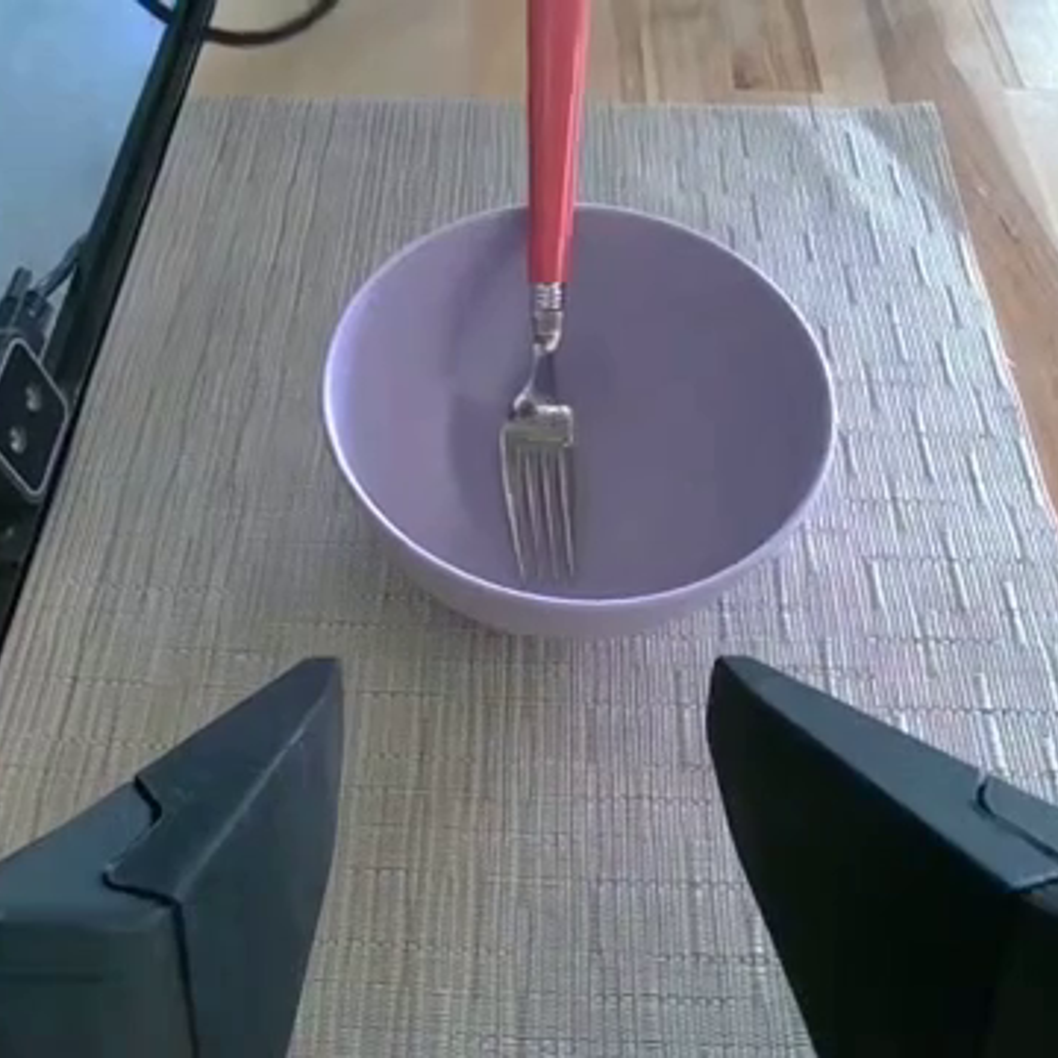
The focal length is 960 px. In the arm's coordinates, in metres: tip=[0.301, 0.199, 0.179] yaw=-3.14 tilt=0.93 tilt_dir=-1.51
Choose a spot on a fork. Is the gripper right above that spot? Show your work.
Fork: pixel (542, 442)
Going straight down, the gripper lands at: (531, 957)
Gap right in the image ≈ 0.010 m
Gap up in the image ≈ 0.153 m
Image right, in the arm's axes = (cos(yaw), sin(yaw)) = (cos(-3.14), sin(-3.14)) = (-1.000, -0.002)
Image up, in the arm's axes = (-sin(yaw), cos(yaw)) = (0.002, -1.000)
Move = gap right × image right + gap up × image up = 0.010 × (-1.000, -0.002) + 0.153 × (0.002, -1.000) = (-0.010, -0.153) m
Target = tip + move = (0.301, 0.199) + (-0.010, -0.153) = (0.291, 0.046) m
Distance to move = √((-0.010)² + (-0.153)²) = 0.153 m
Lined up (within 0.02 m)? 0.153 ≥ 0.02, so no
